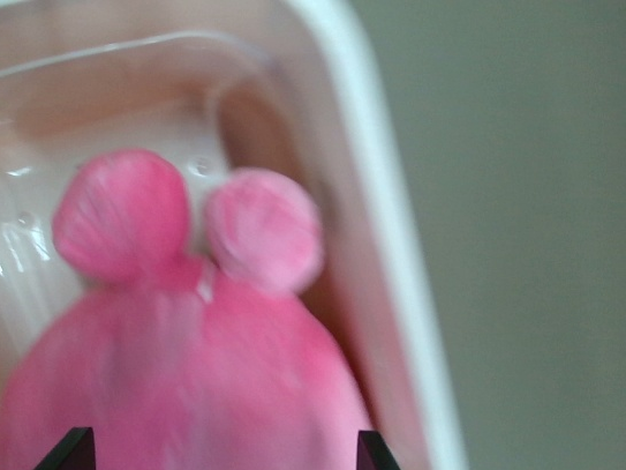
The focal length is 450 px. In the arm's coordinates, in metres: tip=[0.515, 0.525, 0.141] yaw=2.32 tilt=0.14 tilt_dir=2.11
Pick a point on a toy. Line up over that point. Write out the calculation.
Toy: at (217, 395)
Spot straight below the gripper: (226, 415)
Gap right in the picture: about -0.003 m
Gap up in the picture: about 0.007 m
Picture right, in the arm's axes = (cos(yaw), sin(yaw)) = (cos(2.32), sin(2.32)) = (-0.681, 0.732)
Picture up, in the arm's axes = (-sin(yaw), cos(yaw)) = (-0.732, -0.681)
Move = gap right * picture right + gap up * picture up = -0.003 * (-0.681, 0.732) + 0.007 * (-0.732, -0.681) = (-0.003, -0.007) m
Goal = tip + move = (0.515, 0.525) + (-0.003, -0.007) = (0.512, 0.518) m
Length of the move = sqrt((-0.003)^2 + (-0.007)^2) = 0.008 m
Lined up before the move (within 0.02 m)? 0.008 < 0.02, so yes
